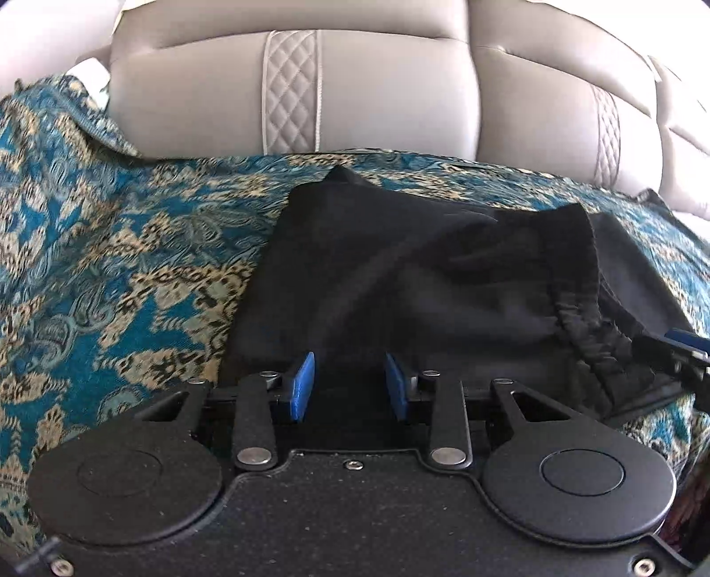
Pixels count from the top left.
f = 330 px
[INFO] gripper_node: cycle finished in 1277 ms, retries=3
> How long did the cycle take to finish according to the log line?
The cycle took 1277 ms to finish.
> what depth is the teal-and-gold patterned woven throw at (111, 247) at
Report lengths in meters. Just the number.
0.243
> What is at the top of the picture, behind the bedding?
It is a padded, light grey headboard with quilted strips.
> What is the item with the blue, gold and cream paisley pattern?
A patterned bed cover
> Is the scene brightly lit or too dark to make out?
The scene is brightly lit and easy to make out.
